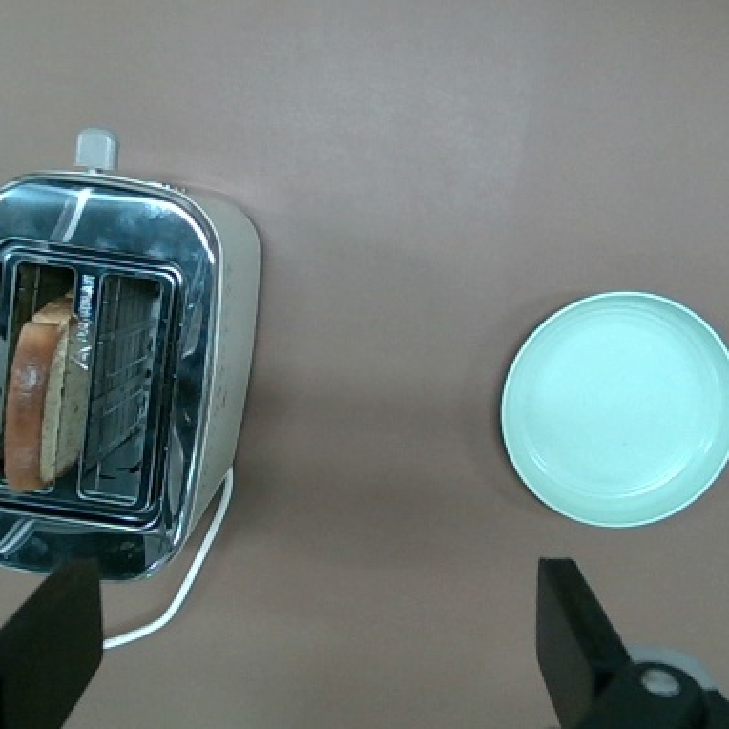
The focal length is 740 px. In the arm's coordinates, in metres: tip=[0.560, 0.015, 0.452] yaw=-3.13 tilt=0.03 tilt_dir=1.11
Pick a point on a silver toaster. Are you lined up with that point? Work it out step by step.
Silver toaster: pixel (105, 373)
Going straight down, the gripper lands at: (364, 305)
Error right in the picture: about -0.159 m
Error up in the picture: about -0.018 m
Picture right, in the arm's axes = (cos(yaw), sin(yaw)) = (cos(-3.13), sin(-3.13)) = (-1.000, -0.012)
Picture up, in the arm's axes = (-sin(yaw), cos(yaw)) = (0.012, -1.000)
Move = error right * picture right + error up * picture up = -0.159 * (-1.000, -0.012) + (-0.018) * (0.012, -1.000) = (0.159, 0.020) m
Target = tip + move = (0.560, 0.015) + (0.159, 0.020) = (0.719, 0.035) m
Distance to move = sqrt(0.159^2 + 0.020^2) = 0.160 m
Lined up (within 0.02 m)? 0.160 >= 0.02, so no
